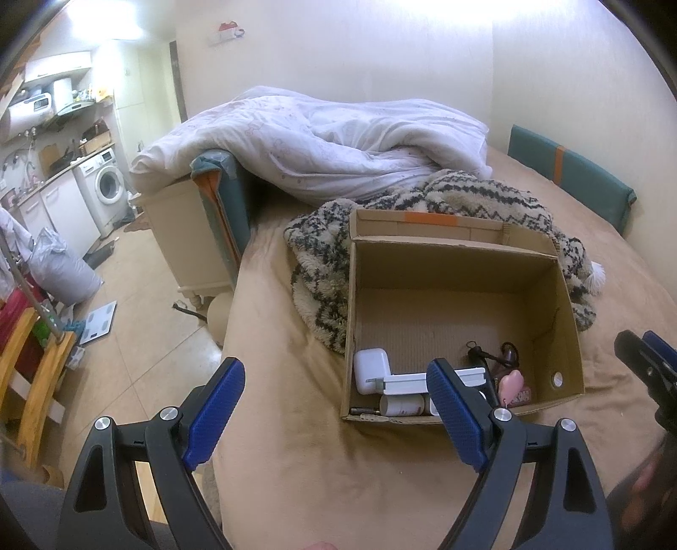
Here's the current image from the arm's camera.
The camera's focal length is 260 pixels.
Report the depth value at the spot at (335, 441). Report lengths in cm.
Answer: About 25.8 cm
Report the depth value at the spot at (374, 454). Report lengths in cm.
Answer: About 24.4 cm
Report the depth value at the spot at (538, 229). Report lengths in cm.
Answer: About 41.1 cm
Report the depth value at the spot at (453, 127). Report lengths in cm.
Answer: About 90.6 cm
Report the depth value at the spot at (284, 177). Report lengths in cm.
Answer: About 52.6 cm
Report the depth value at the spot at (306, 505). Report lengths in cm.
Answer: About 20.3 cm
